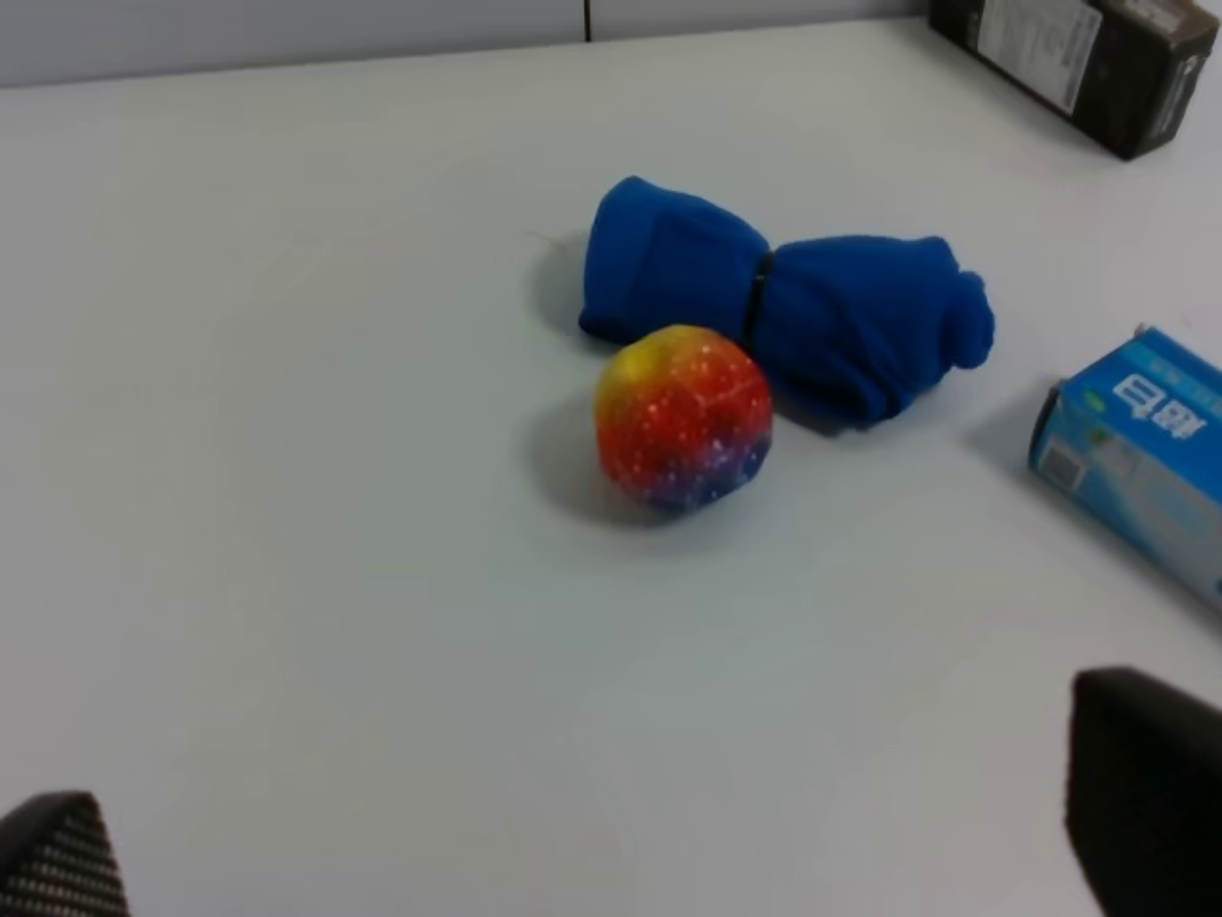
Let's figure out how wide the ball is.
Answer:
6.2 cm.
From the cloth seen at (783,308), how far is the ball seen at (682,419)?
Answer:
7.7 cm.
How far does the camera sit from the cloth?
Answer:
43.9 cm.
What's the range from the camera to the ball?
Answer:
39.1 cm.
